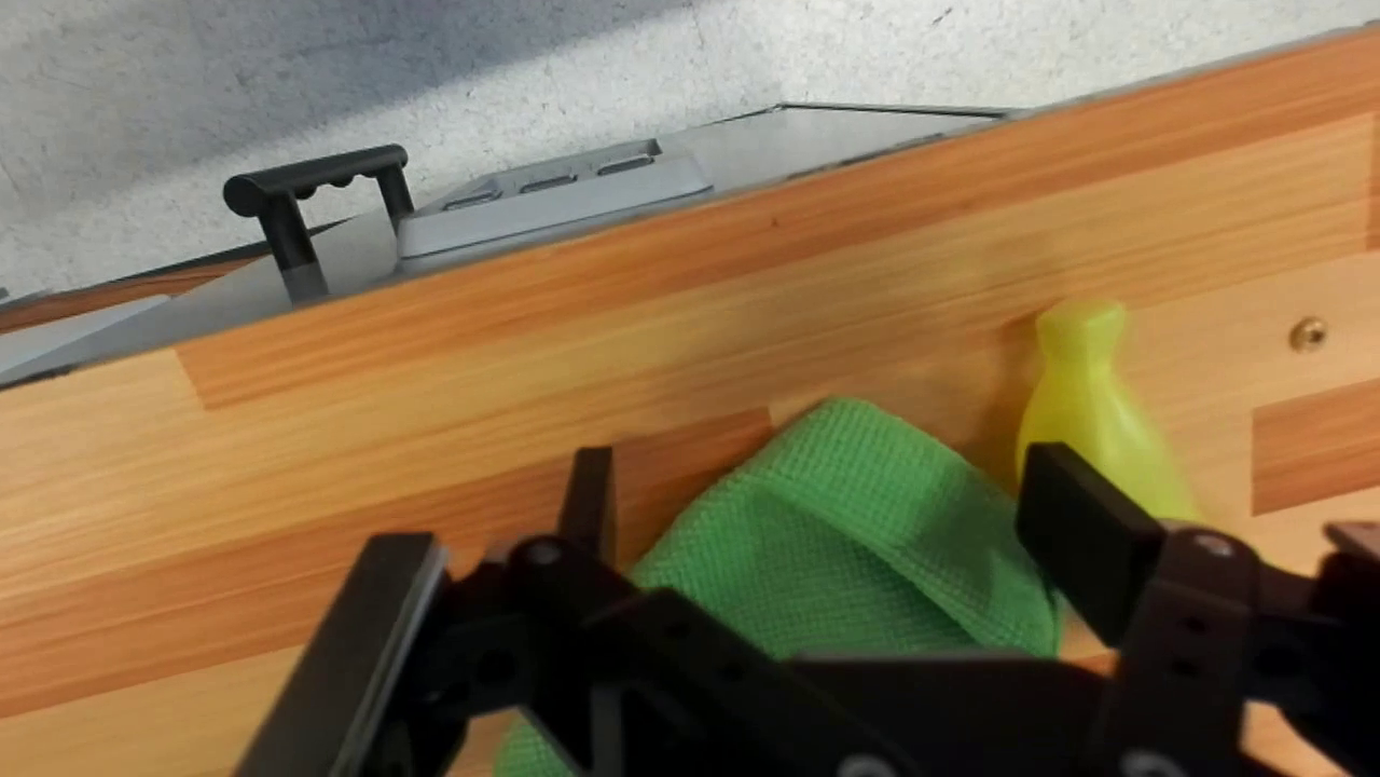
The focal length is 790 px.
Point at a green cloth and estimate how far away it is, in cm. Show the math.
Pixel: (820, 561)
Edges: (669, 530), (1013, 526)
Size in the image = √((1013 - 669)² + (530 - 526)²) = 344 px
Physical size ≈ 6.9 cm
Depth = focal length · physical size / size in the image = 790 · 6.9 / 344 = 15.8 cm
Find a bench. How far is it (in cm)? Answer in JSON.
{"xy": [484, 367], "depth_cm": 16.6}
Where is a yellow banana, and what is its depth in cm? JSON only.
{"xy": [1101, 420], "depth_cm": 14.6}
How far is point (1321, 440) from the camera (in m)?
0.174
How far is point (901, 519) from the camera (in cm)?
15.4
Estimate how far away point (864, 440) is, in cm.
15.9
